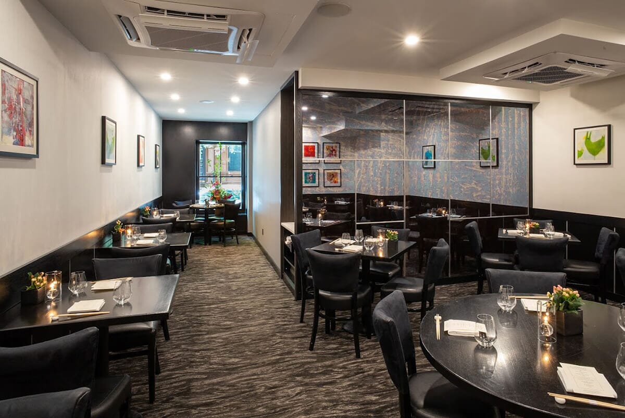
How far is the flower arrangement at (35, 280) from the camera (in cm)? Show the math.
Edge pixels: (24, 286), (45, 286)
Actual size ≈ 11.8 cm
Size in pixels = 45 - 24 = 21 px
Focal length ≈ 390 px
Depth = focal length · actual size / size in pixels = 390 · 11.8 / 21 = 219.1 cm
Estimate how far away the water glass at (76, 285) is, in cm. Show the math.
Edge pixels: (77, 271), (77, 296)
Actual size ≈ 15.7 cm
Size in pixels = 296 - 271 = 25 px
Depth = focal length · actual size / size in pixels = 390 · 15.7 / 25 = 244.9 cm
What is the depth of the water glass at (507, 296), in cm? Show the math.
Edge pixels: (506, 284), (506, 312)
Actual size ≈ 15.0 cm
Size in pixels = 312 - 284 = 28 px
Depth = focal length · actual size / size in pixels = 390 · 15.0 / 28 = 208.9 cm
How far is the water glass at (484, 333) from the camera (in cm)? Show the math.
Edge pixels: (486, 313), (486, 348)
Actual size ≈ 15.3 cm
Size in pixels = 348 - 313 = 35 px
Depth = focal length · actual size / size in pixels = 390 · 15.3 / 35 = 170.5 cm
